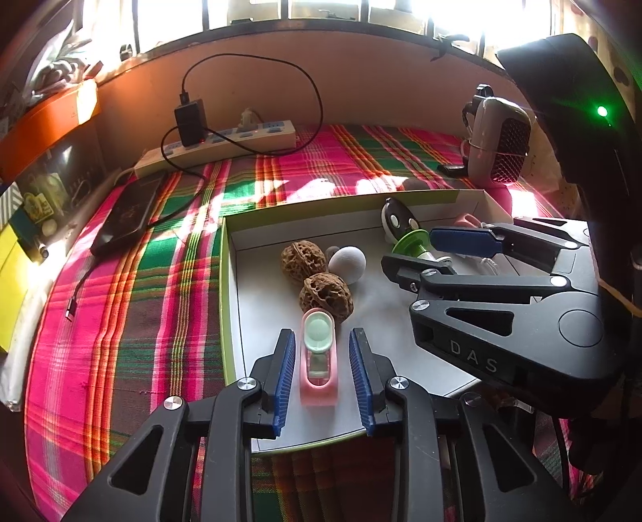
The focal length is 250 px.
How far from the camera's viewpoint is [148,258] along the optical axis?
0.183 metres

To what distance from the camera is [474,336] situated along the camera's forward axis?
6.5 cm

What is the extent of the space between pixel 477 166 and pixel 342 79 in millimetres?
284

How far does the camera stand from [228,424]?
0.058 metres

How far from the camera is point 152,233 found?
20.6 centimetres

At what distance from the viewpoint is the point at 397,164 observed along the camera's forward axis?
302 mm

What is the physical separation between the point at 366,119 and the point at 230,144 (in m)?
0.276

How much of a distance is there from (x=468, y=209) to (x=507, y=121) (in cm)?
14.9

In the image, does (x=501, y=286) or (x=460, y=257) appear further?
(x=460, y=257)

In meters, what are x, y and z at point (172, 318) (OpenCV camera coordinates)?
(-0.104, 0.032, 0.149)

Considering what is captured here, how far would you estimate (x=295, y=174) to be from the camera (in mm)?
269

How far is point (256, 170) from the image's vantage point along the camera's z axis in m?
0.274

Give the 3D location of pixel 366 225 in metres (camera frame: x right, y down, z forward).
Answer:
(0.037, -0.038, 0.197)

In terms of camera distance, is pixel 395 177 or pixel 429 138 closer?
pixel 395 177

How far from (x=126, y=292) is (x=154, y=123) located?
14.70 inches

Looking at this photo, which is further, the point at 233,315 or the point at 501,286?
the point at 233,315

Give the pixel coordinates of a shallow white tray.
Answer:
(230, 305)

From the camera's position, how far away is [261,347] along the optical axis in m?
0.136

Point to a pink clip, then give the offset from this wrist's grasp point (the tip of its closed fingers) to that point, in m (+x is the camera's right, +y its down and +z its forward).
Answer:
(319,374), offset (0.000, 0.012, -0.022)
